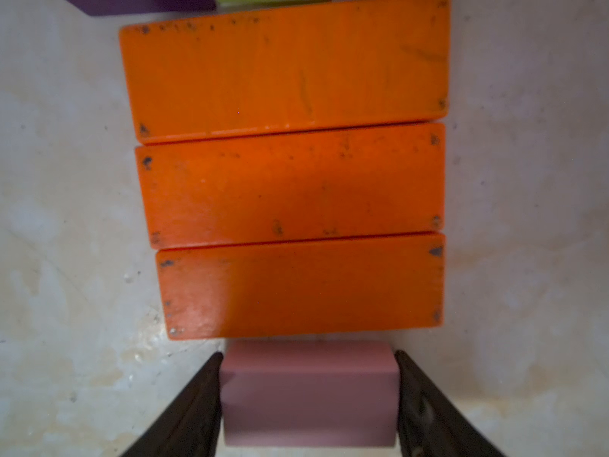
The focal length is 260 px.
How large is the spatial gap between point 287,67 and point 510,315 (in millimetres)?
113

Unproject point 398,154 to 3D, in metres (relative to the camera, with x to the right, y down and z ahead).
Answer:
(0.027, -0.020, 0.074)

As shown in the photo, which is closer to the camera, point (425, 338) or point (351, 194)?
point (351, 194)

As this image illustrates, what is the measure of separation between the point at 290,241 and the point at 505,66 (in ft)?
0.29

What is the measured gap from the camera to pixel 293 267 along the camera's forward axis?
0.08 m

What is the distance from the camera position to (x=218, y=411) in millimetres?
90

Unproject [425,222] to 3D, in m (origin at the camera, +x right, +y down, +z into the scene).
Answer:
(0.037, -0.002, 0.077)

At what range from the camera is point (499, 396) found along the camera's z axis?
103mm

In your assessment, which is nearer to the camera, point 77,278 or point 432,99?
point 432,99

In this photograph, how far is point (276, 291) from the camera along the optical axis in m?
0.08

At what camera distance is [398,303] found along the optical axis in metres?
0.08

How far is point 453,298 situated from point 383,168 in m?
0.06

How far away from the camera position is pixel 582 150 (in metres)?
0.09

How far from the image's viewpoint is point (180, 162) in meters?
0.07

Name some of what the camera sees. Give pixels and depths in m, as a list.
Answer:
- table [37,237]: 0.094 m

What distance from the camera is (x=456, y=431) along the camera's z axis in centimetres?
6.5

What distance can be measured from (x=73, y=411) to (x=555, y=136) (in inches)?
8.15
